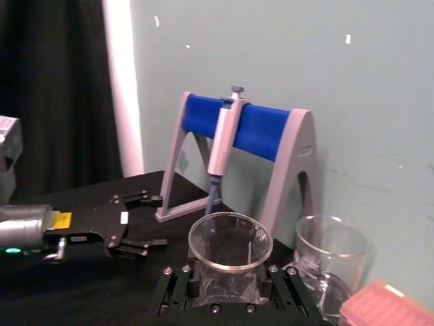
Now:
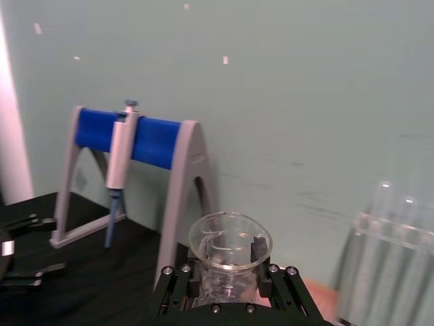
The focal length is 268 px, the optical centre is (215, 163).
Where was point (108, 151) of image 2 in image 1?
[211, 136]
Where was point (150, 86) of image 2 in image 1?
[257, 72]
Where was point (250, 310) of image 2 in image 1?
on the gripper
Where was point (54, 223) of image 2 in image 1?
[160, 200]
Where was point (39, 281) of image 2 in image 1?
[146, 252]
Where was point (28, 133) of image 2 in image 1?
[144, 116]
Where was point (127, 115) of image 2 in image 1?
[233, 101]
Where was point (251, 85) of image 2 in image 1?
[379, 68]
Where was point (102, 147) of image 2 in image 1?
[205, 132]
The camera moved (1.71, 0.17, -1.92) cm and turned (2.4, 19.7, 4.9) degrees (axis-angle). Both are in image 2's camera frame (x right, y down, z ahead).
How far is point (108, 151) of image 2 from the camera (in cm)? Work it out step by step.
Same point in image 1: (211, 136)
Lens distortion: small
With the camera's turn undone = (211, 136) rotated by (-2.4, -19.7, -4.9) degrees = (113, 151)
Parallax in x = 113 - 108 = 5 px, too small to triangulate
Estimated depth ~ 46.1 cm
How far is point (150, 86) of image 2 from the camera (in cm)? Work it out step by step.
Same point in image 1: (257, 72)
Lens distortion: small
With the camera's turn undone = (257, 72) rotated by (-2.4, -19.7, -4.9) degrees = (157, 84)
Parallax in x = 157 - 150 = 7 px, too small to triangulate
Estimated depth ~ 51.9 cm
